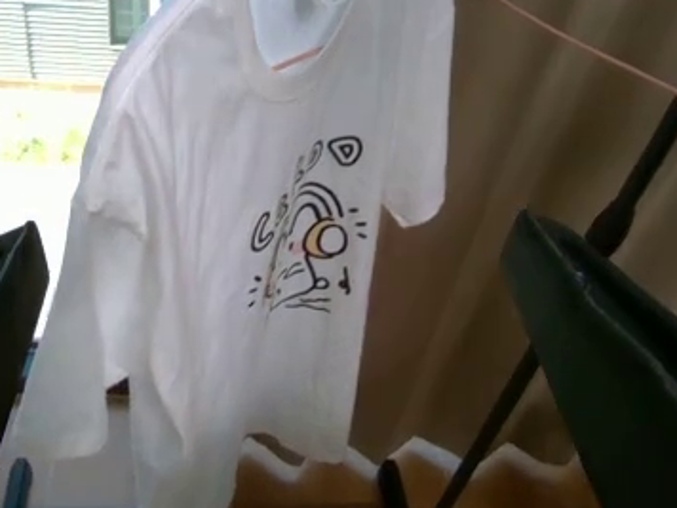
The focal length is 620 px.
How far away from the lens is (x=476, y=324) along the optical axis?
43.81 inches

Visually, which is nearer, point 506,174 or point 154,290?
point 154,290

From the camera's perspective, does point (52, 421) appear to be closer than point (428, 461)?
Yes

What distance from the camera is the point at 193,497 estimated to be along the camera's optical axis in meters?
0.747

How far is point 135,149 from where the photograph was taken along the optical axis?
0.364 metres

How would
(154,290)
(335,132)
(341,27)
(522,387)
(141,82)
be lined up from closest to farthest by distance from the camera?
(141,82) < (154,290) < (341,27) < (335,132) < (522,387)

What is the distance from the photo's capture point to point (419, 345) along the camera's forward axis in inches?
42.54

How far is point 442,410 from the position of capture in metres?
1.286

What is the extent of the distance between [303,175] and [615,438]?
1.679ft

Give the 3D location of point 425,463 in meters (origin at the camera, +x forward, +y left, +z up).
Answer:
(1.392, -0.185, -0.458)

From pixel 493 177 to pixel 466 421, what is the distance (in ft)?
2.057

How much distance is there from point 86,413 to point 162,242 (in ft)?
0.526

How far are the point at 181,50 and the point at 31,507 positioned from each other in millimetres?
1102

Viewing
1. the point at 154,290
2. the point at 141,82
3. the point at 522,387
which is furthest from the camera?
the point at 522,387

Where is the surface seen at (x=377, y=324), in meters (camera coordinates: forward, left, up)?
(1.092, -0.064, -0.122)

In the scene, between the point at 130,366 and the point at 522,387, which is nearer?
the point at 130,366

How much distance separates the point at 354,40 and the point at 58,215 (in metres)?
0.766

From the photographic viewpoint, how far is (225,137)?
45.4cm

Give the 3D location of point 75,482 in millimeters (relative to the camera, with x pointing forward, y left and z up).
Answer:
(1180, 530, -466)

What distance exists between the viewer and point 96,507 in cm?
115.2

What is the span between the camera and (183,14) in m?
0.361

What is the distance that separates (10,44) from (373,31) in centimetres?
62.1

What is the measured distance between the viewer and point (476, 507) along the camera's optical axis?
4.378 feet
